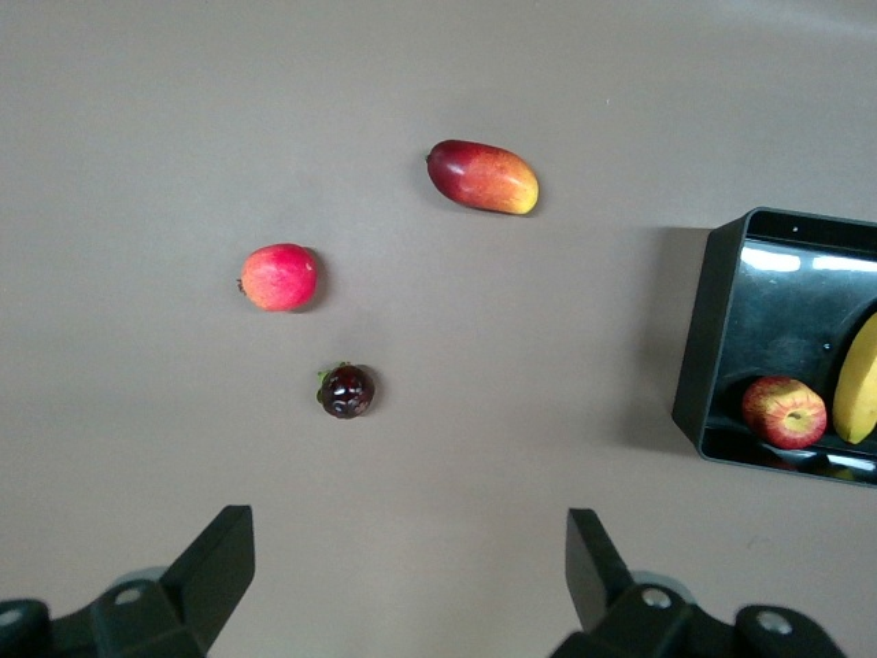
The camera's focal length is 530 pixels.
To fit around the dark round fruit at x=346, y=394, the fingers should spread 5.8 cm.
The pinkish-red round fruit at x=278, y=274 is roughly 7.8 cm across.
